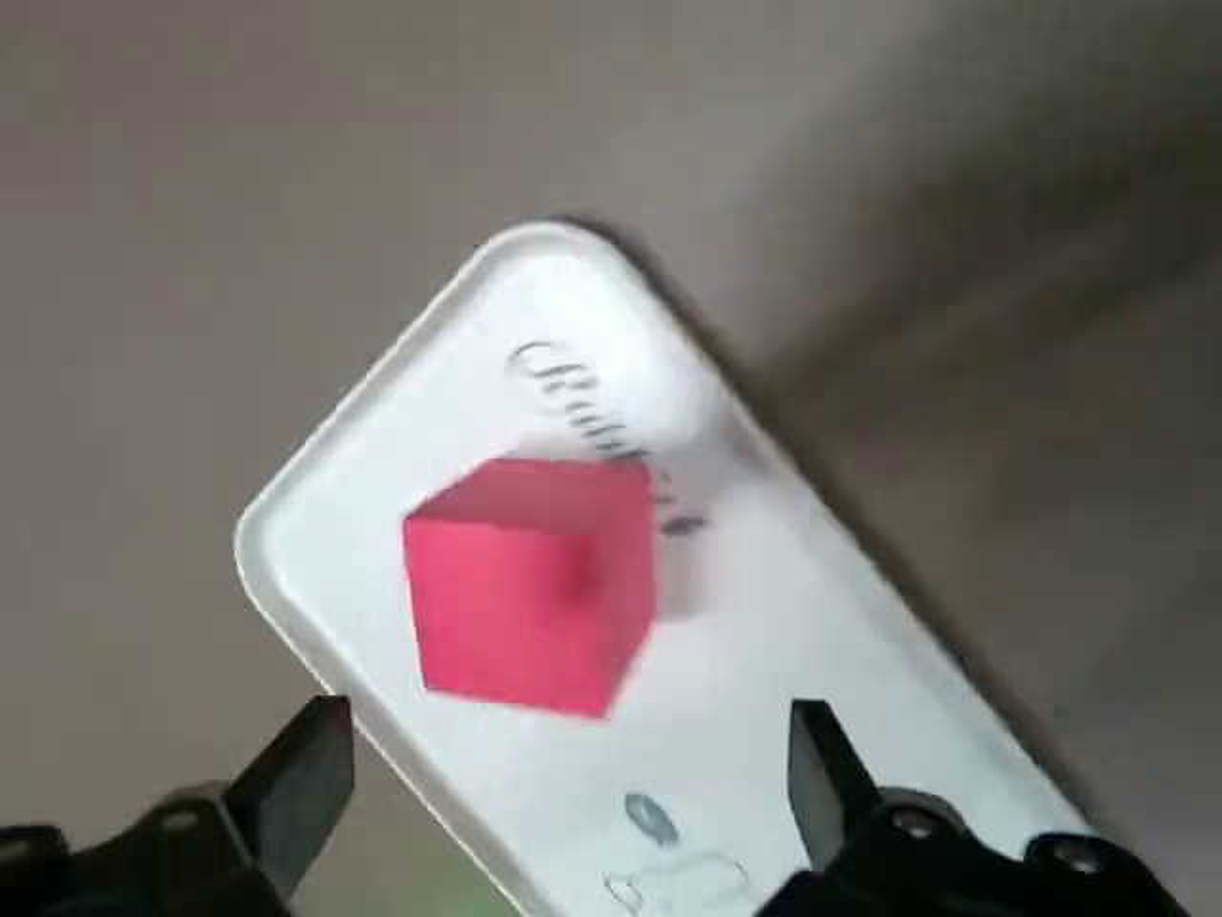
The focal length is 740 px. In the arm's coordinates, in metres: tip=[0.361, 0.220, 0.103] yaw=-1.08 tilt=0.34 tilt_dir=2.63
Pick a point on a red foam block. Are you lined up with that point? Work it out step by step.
Red foam block: pixel (527, 554)
Going straight down, the gripper lands at: (682, 529)
Offset right in the picture ≈ -0.031 m
Offset up in the picture ≈ 0.012 m (measured in the arm's xy plane; from this camera angle, the point appears below the landing spot)
Picture right, in the arm's axes = (cos(yaw), sin(yaw)) = (cos(-1.08), sin(-1.08)) = (0.471, -0.882)
Picture up, in the arm's axes = (-sin(yaw), cos(yaw)) = (0.882, 0.471)
Move = offset right · picture right + offset up · picture up = -0.031 · (0.471, -0.882) + 0.012 · (0.882, 0.471) = (-0.004, 0.033) m
Target = tip + move = (0.361, 0.220) + (-0.004, 0.033) = (0.357, 0.253) m
Length of the move = √((-0.004)² + 0.033²) = 0.033 m
Lined up (within 0.02 m)? 0.033 ≥ 0.02, so no
